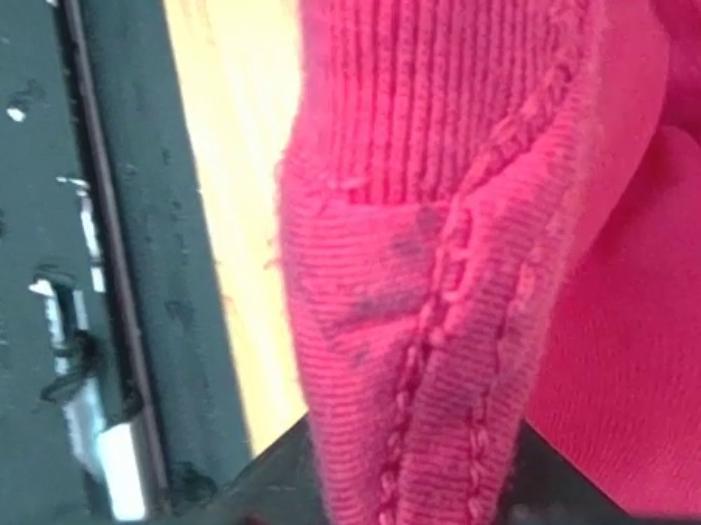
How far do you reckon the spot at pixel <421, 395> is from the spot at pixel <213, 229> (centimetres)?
27.8
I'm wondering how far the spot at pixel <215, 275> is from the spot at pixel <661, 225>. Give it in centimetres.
15.6
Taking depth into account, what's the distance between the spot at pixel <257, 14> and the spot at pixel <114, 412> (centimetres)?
14.4
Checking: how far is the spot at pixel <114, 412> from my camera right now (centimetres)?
34.2
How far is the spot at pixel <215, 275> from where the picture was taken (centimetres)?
34.9
